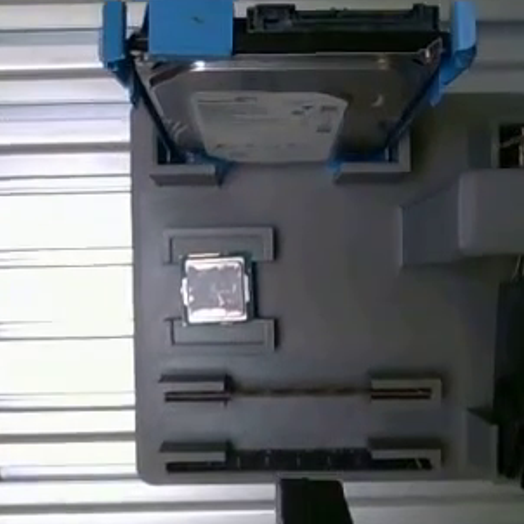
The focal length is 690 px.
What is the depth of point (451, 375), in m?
0.366
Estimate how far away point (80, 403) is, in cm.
37.5
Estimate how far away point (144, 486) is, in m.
0.377
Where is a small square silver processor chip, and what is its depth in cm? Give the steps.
Position in the image: (216, 288)
Edge pixels: (216, 255), (216, 323)
Size in the image = 323 - 255 = 68 px
True size ≈ 3.5 cm
Depth = focal length × true size / size in the image = 690 × 3.5 / 68 = 35.5 cm
